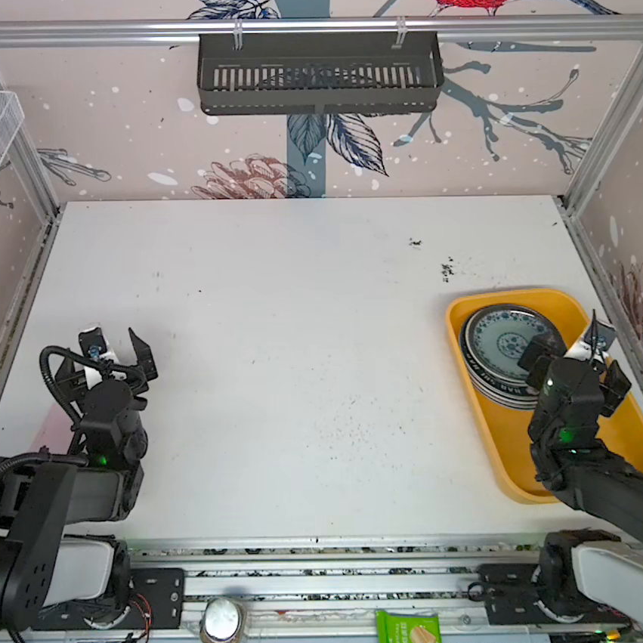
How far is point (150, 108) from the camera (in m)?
1.083
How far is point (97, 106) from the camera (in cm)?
108.2
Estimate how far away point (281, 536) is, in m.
0.811
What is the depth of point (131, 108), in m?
1.086
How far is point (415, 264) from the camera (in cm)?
112.5
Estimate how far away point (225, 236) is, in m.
1.185
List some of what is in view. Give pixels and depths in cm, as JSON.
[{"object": "black hanging wire basket", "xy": [240, 74], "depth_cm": 95.5}]
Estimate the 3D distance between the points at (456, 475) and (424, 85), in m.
0.639
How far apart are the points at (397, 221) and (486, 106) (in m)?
0.292
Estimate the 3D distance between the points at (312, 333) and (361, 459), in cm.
24.1
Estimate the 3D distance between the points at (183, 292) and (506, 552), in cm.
69.4
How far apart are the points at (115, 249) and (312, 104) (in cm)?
52.9
